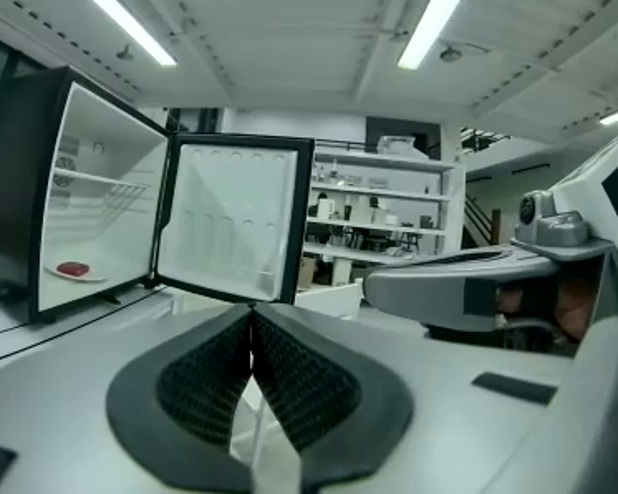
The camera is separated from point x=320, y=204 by 315.4 centimeters.
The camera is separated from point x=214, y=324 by 9.4 centimeters.
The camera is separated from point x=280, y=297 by 66.6 centimeters.
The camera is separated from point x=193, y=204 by 64.4 centimeters.
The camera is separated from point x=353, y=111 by 342.7 centimeters.
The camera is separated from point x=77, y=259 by 55.5 centimeters.
